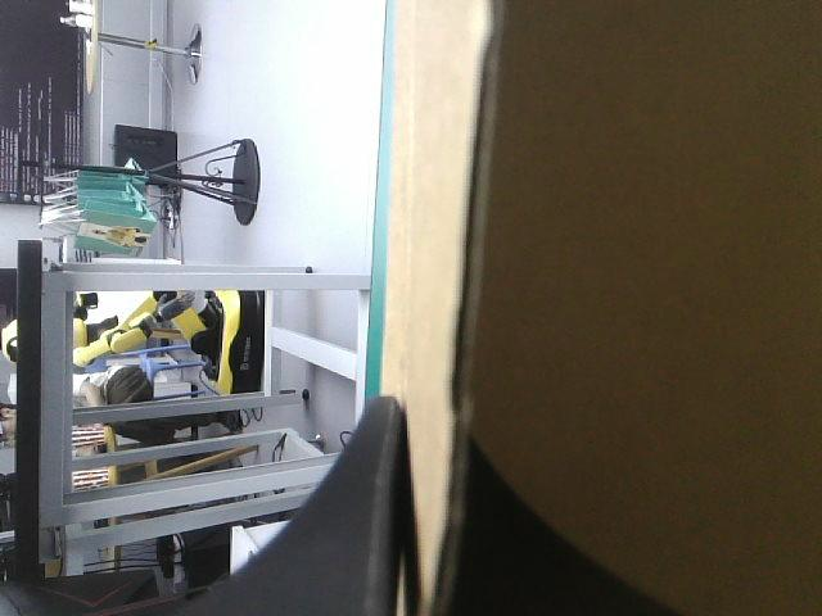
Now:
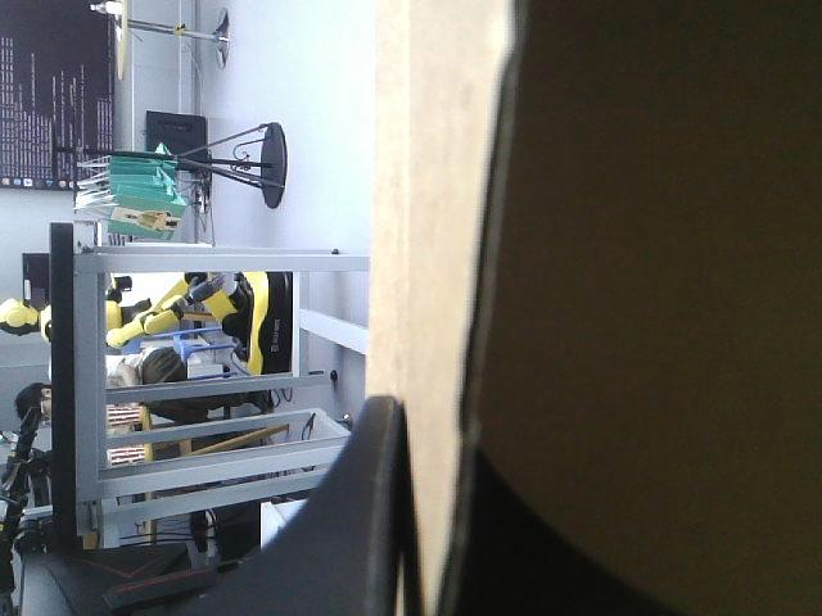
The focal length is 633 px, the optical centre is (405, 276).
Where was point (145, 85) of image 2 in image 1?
[115, 99]
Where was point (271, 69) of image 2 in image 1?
[245, 87]
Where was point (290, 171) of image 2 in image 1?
[263, 187]
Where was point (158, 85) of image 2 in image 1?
[128, 99]
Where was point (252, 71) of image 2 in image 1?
[225, 87]
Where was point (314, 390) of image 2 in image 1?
[285, 410]
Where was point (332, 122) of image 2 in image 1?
[306, 140]
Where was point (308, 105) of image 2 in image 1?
[283, 123]
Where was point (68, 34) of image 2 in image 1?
[36, 46]
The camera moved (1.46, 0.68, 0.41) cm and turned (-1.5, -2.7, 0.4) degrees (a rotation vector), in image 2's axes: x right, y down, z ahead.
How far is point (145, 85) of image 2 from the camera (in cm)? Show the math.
In image 1: (115, 99)
Lens distortion: small
With the camera's turn undone = (115, 99) rotated by (1.5, 2.7, -0.4) degrees = (147, 87)
Parallax in x = 147 - 145 = 2 px, too small to triangulate
Depth by eye ≈ 475.1 cm
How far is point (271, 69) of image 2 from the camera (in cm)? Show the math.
In image 1: (245, 87)
Lens distortion: small
With the camera's turn undone = (245, 87) rotated by (1.5, 2.7, -0.4) degrees = (274, 72)
Parallax in x = 274 - 271 = 3 px, too small to triangulate
Depth by eye ≈ 347.7 cm
